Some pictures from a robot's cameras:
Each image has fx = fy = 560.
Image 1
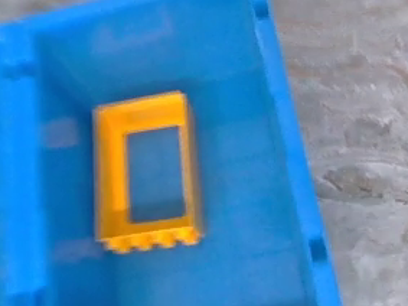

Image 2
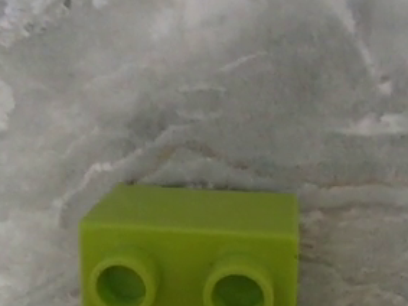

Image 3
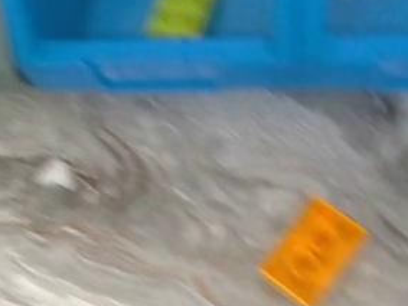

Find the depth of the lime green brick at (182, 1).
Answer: It's 34.7 cm away.
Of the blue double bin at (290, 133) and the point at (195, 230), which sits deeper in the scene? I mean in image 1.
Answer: It's the point at (195, 230).
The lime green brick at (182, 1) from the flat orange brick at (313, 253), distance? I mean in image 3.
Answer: ~17.3 cm
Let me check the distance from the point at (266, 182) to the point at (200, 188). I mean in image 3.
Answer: That's roughly 3.7 cm.
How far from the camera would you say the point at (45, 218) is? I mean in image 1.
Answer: It's roughly 30.1 cm from the lens.
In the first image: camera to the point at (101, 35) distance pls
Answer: Roughly 34.9 cm from the viewpoint.
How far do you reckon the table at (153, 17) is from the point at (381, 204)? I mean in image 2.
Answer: ~4.9 cm
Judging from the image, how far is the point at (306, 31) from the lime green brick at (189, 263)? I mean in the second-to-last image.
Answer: Approximately 4.1 cm.
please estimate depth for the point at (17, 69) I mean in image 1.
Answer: I'd estimate 33.0 cm.
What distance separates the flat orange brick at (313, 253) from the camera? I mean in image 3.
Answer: Maybe 27.7 cm.
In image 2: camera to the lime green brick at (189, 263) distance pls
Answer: The camera is 8.0 cm from the lime green brick at (189, 263).
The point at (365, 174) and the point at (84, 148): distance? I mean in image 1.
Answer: It comes to 19.2 cm.
